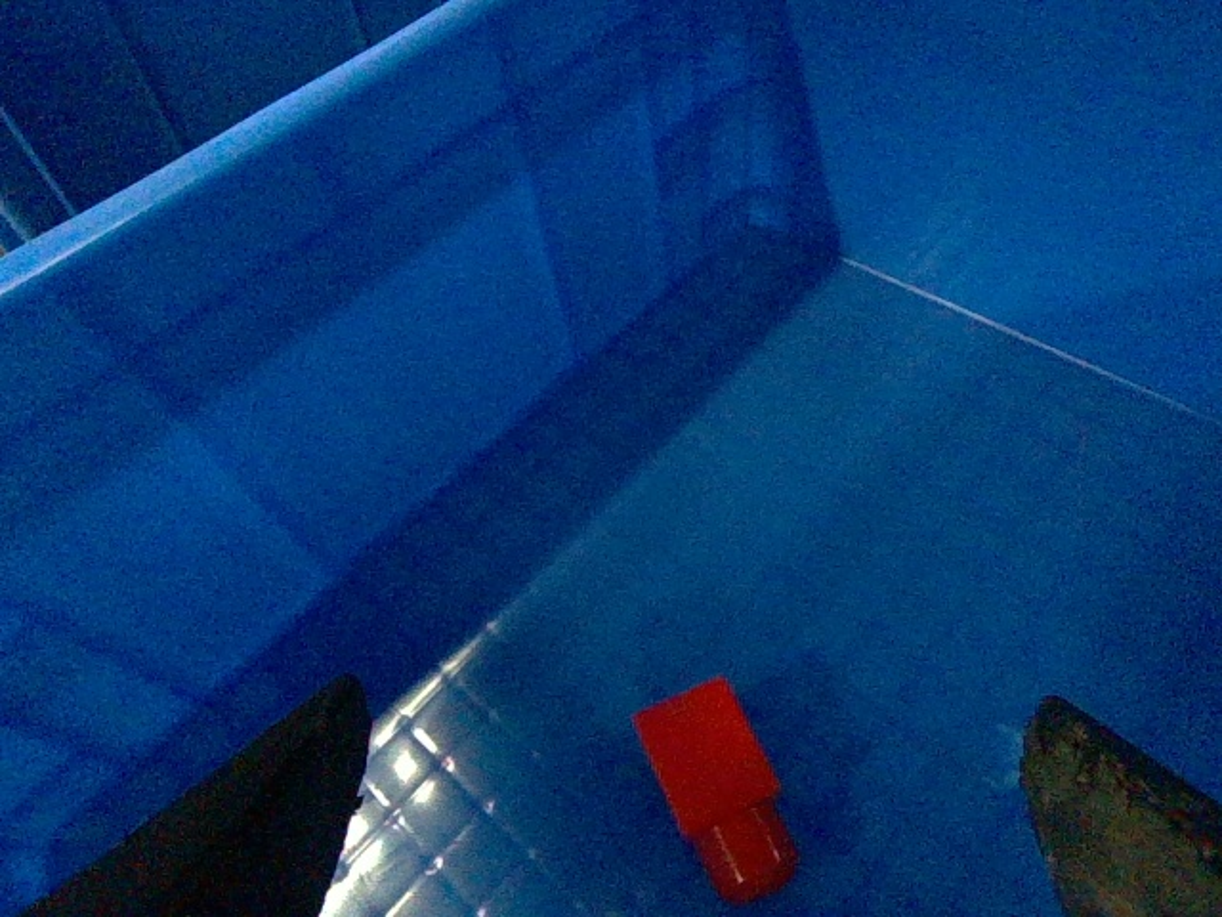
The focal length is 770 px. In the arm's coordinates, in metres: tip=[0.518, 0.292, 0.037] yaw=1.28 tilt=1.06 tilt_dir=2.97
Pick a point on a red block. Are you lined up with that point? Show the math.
Red block: pixel (711, 784)
Going straight down, the gripper lands at: (749, 790)
Gap right in the image: about -0.010 m
Gap up in the image: about 0.001 m
Image right, in the arm's axes = (cos(yaw), sin(yaw)) = (cos(1.28), sin(1.28)) = (0.287, 0.958)
Image up, in the arm's axes = (-sin(yaw), cos(yaw)) = (-0.958, 0.287)
Move = gap right * image right + gap up * image up = -0.010 * (0.287, 0.958) + 0.001 * (-0.958, 0.287) = (-0.004, -0.009) m
New position = tip + move = (0.518, 0.292) + (-0.004, -0.009) = (0.514, 0.283) m
Distance to move = sqrt((-0.004)^2 + (-0.009)^2) = 0.010 m
Lined up (within 0.02 m)? 0.010 < 0.02, so yes
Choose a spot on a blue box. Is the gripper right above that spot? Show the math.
Blue box: pixel (289, 440)
Going straight down, the gripper lands at: (749, 790)
Gap right in the image: about -0.138 m
Gap up in the image: about 0.101 m
Image right, in the arm's axes = (cos(yaw), sin(yaw)) = (cos(1.28), sin(1.28)) = (0.287, 0.958)
Image up, in the arm's axes = (-sin(yaw), cos(yaw)) = (-0.958, 0.287)
Move = gap right * image right + gap up * image up = -0.138 * (0.287, 0.958) + 0.101 * (-0.958, 0.287) = (-0.136, -0.103) m
New position = tip + move = (0.518, 0.292) + (-0.136, -0.103) = (0.382, 0.189) m
Distance to move = sqrt((-0.136)^2 + (-0.103)^2) = 0.171 m
Lined up (within 0.02 m)? 0.171 >= 0.02, so no
